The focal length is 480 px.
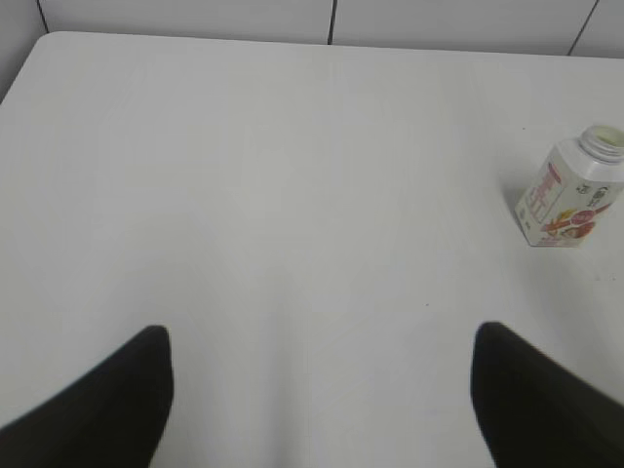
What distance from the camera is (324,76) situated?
0.640 meters

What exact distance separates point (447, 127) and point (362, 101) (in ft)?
0.358

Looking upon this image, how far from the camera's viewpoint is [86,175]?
483mm

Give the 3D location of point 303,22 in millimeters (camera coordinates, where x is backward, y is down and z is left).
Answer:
(-694, -281, 12)

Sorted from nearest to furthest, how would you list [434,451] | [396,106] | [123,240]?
[434,451] → [123,240] → [396,106]

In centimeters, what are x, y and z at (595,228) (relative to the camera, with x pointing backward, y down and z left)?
(-48.4, 1.1, -28.3)

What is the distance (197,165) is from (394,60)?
1.107 ft

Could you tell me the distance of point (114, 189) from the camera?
1.555 feet

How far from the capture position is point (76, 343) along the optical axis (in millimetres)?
365

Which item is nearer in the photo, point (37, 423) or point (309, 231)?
point (37, 423)

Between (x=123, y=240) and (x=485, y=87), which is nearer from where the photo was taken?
(x=123, y=240)

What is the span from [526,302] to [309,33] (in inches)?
19.16

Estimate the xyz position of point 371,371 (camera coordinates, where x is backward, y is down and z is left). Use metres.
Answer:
(-0.366, 0.117, -0.046)

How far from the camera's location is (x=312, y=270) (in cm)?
42.5

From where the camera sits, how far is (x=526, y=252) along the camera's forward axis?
1.500 ft

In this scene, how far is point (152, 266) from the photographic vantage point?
41.7 cm

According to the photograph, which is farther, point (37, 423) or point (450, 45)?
point (450, 45)

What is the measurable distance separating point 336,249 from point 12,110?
404 mm

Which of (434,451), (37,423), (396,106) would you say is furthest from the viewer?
(396,106)

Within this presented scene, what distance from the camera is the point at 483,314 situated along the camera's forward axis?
1.336 feet

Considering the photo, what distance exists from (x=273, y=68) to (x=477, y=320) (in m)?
0.419

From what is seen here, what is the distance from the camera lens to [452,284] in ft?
1.398

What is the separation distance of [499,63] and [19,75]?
25.02 inches
